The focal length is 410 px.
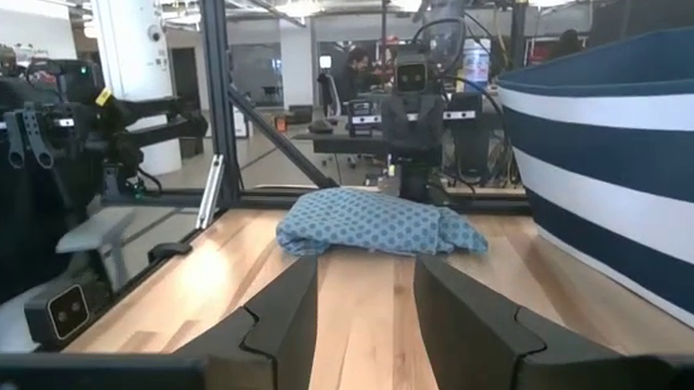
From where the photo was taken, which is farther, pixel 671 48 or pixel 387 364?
pixel 671 48

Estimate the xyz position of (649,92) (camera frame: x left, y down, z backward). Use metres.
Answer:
(-0.255, -0.087, -0.357)

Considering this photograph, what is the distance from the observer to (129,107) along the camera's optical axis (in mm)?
825

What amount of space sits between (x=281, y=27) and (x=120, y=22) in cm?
150.6

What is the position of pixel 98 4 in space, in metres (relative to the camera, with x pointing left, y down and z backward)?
(2.228, -1.712, -3.549)

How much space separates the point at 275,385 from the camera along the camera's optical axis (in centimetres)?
5.7

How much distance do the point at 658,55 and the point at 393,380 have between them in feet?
1.993

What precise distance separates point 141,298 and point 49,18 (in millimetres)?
5501

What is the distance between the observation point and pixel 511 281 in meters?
0.519

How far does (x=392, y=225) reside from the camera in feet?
1.922

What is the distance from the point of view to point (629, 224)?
0.453 metres

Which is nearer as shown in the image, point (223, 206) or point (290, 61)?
point (223, 206)

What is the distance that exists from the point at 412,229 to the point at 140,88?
3.923 metres

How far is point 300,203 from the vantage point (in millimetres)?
656

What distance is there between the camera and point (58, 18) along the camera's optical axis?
4509 millimetres

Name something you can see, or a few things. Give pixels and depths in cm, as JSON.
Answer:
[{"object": "pouch", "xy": [378, 223], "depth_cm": 58.9}]

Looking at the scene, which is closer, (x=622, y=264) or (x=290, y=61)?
(x=622, y=264)

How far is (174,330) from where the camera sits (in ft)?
1.373
